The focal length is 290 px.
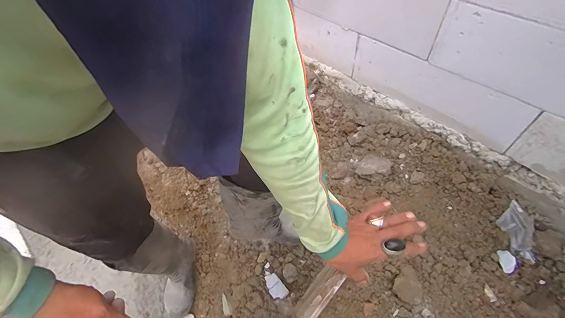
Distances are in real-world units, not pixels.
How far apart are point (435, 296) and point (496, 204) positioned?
367 mm

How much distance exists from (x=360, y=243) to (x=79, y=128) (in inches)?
16.73

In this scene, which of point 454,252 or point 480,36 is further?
point 454,252

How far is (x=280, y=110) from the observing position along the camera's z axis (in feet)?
1.023

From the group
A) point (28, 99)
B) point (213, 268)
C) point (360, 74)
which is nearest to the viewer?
point (28, 99)

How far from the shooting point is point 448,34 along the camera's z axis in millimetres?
826

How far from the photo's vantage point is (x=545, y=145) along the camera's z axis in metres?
0.823

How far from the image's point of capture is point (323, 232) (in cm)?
43.0

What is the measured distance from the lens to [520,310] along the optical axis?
84.6cm

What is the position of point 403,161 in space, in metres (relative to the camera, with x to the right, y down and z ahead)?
(0.444, 0.009, 1.064)

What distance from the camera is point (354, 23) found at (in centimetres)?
102.1

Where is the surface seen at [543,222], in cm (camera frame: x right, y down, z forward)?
(84.1, 20.3, 93.2)

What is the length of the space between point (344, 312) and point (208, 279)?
1.593 feet

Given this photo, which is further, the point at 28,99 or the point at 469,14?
the point at 469,14

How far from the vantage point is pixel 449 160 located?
99.7 cm

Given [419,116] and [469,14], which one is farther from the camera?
[419,116]

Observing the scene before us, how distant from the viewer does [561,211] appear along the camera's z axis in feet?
2.937

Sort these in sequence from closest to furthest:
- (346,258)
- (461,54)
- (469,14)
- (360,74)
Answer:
1. (346,258)
2. (469,14)
3. (461,54)
4. (360,74)

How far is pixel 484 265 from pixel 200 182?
100.7 centimetres

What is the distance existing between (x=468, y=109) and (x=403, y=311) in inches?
25.62

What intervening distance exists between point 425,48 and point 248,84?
83.9cm

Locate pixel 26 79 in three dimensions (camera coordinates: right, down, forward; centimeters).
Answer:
(-20.1, -6.2, 22.6)

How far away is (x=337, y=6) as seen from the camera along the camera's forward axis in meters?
1.022
